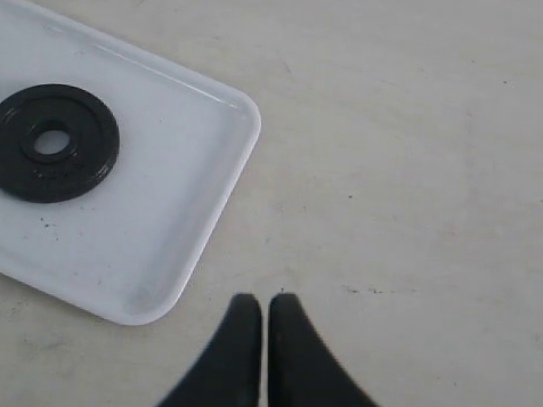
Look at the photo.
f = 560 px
Is the tool tip left of the white tray at pixel [115, 251]? Yes or no?
Answer: No.
Would the gripper still be short of the white tray at pixel [115, 251] after advancing 5 inches in the direction it points? Yes or no?
Answer: Yes.
